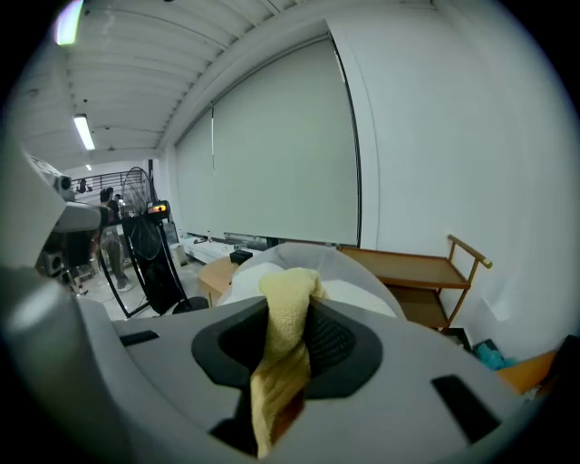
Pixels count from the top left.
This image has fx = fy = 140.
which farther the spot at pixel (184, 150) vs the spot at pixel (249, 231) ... The spot at pixel (184, 150).
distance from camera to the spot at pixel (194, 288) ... 158 cm.
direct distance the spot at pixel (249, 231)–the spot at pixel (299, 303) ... 159 cm.
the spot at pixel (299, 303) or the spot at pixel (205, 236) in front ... The spot at pixel (299, 303).
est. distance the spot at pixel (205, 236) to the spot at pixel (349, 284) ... 261 cm.
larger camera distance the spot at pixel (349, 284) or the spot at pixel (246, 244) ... The spot at pixel (246, 244).
